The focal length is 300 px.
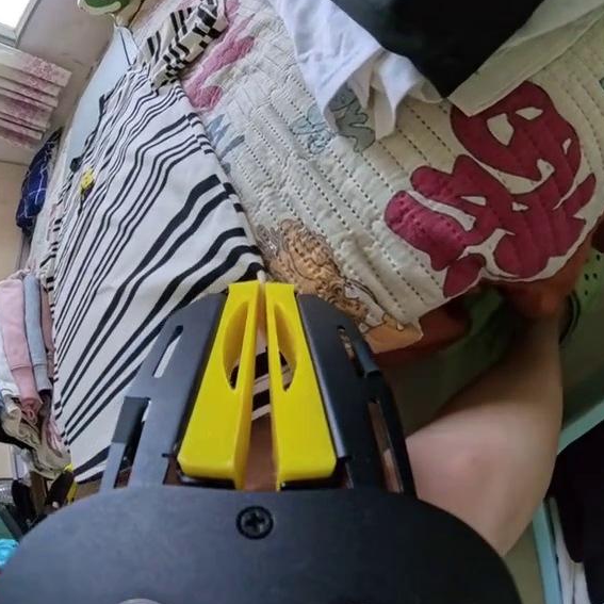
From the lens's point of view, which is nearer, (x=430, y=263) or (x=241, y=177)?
(x=430, y=263)

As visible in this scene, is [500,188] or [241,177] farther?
[241,177]

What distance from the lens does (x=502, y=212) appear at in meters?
0.162

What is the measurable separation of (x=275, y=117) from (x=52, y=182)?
1570 millimetres

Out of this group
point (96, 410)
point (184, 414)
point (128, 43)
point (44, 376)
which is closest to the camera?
point (184, 414)

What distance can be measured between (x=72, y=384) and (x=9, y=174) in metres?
2.352

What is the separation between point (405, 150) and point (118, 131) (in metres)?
0.526

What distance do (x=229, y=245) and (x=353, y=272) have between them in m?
0.098

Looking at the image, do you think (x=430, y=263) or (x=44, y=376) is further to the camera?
(x=44, y=376)

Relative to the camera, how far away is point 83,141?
0.700m

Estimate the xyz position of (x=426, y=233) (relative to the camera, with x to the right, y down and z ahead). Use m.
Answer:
(0.078, -0.041, 0.178)

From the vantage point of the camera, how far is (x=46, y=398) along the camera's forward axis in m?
0.587

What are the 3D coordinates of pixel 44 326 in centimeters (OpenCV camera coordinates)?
(-73.9, 7.9, 66.1)

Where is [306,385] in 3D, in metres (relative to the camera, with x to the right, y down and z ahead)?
(0.001, 0.022, 0.078)

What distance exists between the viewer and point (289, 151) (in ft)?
0.734

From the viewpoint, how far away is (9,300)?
625 millimetres

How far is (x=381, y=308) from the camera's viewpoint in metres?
0.204

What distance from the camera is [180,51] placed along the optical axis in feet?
1.135

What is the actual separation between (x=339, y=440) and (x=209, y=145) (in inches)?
12.03

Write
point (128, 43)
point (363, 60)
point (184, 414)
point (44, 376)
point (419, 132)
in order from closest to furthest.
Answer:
point (184, 414), point (363, 60), point (419, 132), point (44, 376), point (128, 43)

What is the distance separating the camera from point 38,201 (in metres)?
1.207

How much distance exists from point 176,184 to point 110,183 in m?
0.233

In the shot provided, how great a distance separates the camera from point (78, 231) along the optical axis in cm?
50.5
